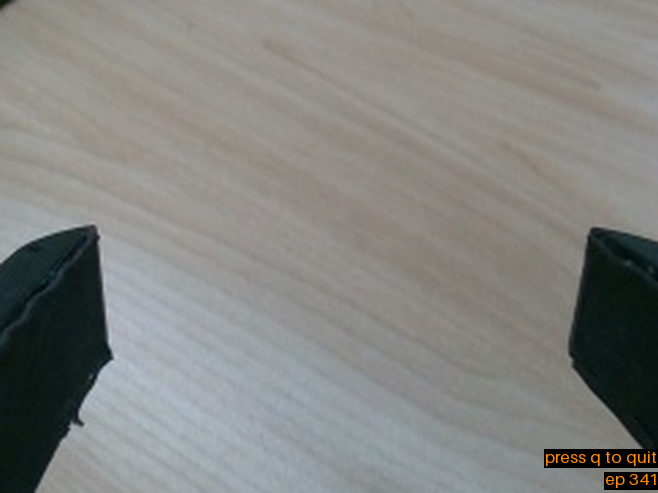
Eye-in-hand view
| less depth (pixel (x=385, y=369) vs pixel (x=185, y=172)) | Pixel (x=385, y=369). |
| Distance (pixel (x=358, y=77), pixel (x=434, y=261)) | 95 mm. |
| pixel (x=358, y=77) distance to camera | 259 mm. |
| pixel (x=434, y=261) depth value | 213 mm. |
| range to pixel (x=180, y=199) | 217 mm. |
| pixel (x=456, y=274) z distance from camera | 211 mm. |
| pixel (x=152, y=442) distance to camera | 172 mm. |
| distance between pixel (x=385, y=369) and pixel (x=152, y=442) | 74 mm. |
